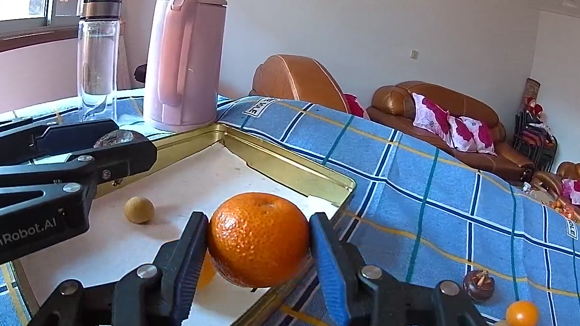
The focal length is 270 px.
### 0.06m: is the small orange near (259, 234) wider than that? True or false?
false

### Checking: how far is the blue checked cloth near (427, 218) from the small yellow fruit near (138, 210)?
0.328m

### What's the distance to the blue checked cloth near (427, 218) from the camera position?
0.289m

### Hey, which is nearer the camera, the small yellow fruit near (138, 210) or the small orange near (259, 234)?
the small orange

